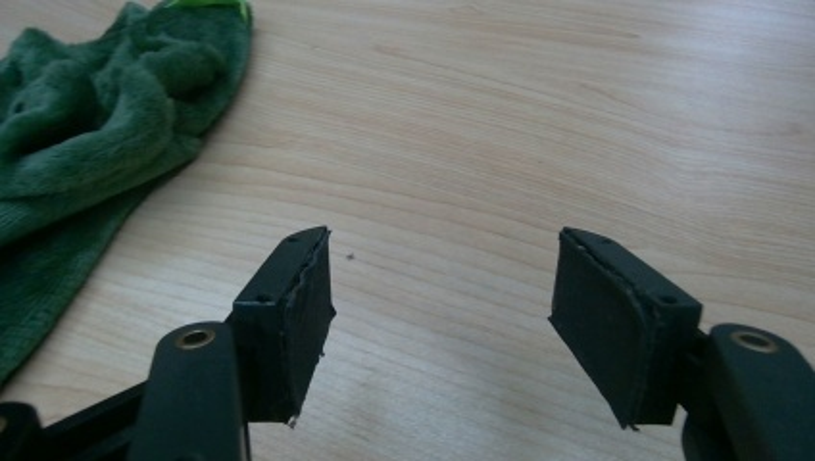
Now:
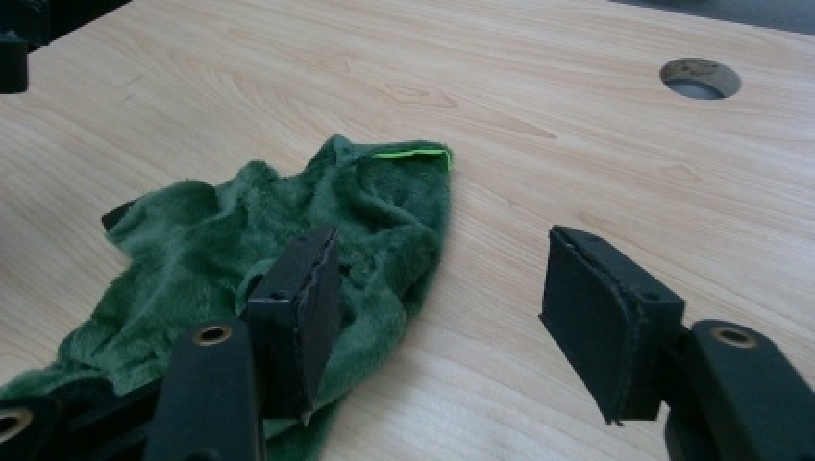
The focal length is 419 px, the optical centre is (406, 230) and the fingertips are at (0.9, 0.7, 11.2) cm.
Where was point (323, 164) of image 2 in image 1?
[120, 34]
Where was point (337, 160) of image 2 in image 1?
[128, 21]
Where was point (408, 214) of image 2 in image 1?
[195, 45]
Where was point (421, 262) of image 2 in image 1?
[198, 67]
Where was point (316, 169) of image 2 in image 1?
[110, 39]
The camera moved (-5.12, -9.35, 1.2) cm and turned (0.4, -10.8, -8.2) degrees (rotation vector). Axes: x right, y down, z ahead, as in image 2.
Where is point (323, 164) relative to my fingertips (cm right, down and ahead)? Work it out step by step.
Same point in image 1: (120, 34)
Lens distortion: small
With the camera's turn undone = (120, 34) rotated by (-0.4, 10.8, 8.2) degrees = (251, 26)
Parallax in y = 26 - 164 = -138 px
Pixels from centre = 26 - 230 = -204 px
Depth = (focal length * move down - pixels from centre * move ahead) / parallax = (419 * (-9.35) - (-204) * 1.2) / (-138) = (-3917.65 - (-244.8)) / (-138) = -3672.85 / (-138) = 26.6 cm
Right of the camera = (x - centre x) * depth / focal length = (323 - 406) * 26.6 / 419 = -5.3 cm
Down from the camera = (y - centre y) * depth / focal length = (164 - 230) * 26.6 / 419 = -4.2 cm
From the fingertips = (right, down, depth) - fingertips = (-5.3, -4.2, 26.6) - (0.9, 0.7, 11.2) = (-6.2, -4.9, 15.4) cm
Between the fingers? no
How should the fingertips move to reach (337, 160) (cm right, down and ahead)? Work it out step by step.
Same point in image 1: (128, 21)
Lens distortion: small
With the camera's turn undone = (128, 21) rotated by (-0.4, 10.8, 8.2) degrees = (259, 15)
Parallax in y = 15 - 160 = -145 px
Pixels from centre = 15 - 230 = -215 px
Depth = (focal length * move down - pixels from centre * move ahead) / parallax = (419 * (-9.35) - (-215) * 1.2) / (-145) = (-3917.65 - (-258)) / (-145) = -3659.65 / (-145) = 25.2 cm
Right of the camera = (x - centre x) * depth / focal length = (337 - 406) * 25.2 / 419 = -4.1 cm
Down from the camera = (y - centre y) * depth / focal length = (160 - 230) * 25.2 / 419 = -4.2 cm
From the fingertips = (right, down, depth) - fingertips = (-4.1, -4.2, 25.2) - (0.9, 0.7, 11.2) = (-5.0, -4.9, 14.0) cm
Between the fingers? no
